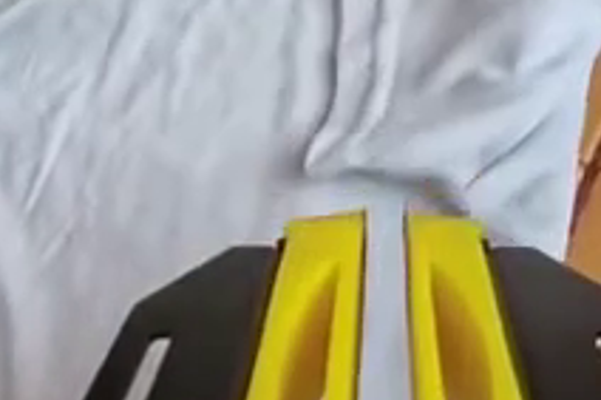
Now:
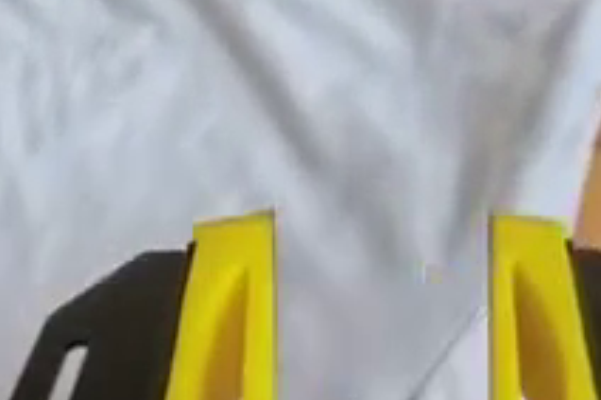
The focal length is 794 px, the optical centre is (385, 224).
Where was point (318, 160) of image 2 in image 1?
out of view
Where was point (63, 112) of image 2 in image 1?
out of view
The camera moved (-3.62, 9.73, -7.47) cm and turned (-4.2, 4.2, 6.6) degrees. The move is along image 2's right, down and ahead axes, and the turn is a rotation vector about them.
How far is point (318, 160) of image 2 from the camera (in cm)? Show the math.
Same point in image 1: out of view, so can't triangulate
Depth by eye ≈ 28.5 cm
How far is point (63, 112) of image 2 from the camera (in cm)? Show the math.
Same point in image 1: out of view, so can't triangulate
Depth by eye ≈ 32.9 cm
